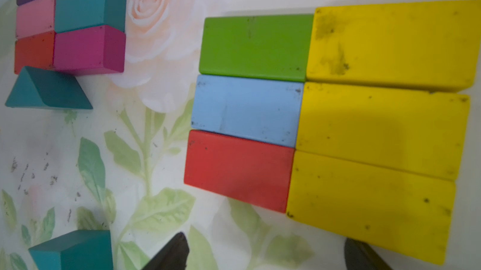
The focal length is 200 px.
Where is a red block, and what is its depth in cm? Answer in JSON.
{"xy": [239, 168], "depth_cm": 10.5}
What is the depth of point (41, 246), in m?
0.15
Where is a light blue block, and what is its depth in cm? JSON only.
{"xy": [251, 108], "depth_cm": 10.3}
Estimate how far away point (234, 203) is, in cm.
12.2
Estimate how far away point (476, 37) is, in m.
0.07
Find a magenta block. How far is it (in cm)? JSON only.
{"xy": [90, 49], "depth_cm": 14.9}
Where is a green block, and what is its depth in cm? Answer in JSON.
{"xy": [251, 46], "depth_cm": 10.4}
